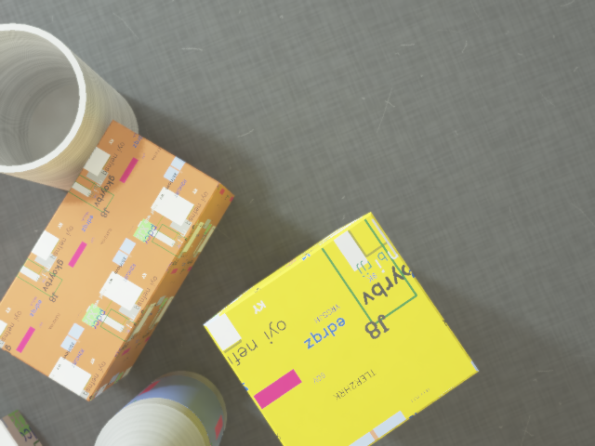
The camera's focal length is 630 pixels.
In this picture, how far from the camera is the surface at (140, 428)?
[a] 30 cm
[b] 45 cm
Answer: a
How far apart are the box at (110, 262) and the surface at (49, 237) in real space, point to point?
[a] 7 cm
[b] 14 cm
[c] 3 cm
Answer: c
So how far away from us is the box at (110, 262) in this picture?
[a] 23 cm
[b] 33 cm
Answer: b
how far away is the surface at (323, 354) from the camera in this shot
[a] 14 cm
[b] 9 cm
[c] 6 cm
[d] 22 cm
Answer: d
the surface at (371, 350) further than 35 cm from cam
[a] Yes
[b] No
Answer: b
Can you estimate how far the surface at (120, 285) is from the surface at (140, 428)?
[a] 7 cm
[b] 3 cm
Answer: a
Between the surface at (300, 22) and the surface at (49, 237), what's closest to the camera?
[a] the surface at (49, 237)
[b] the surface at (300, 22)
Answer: a
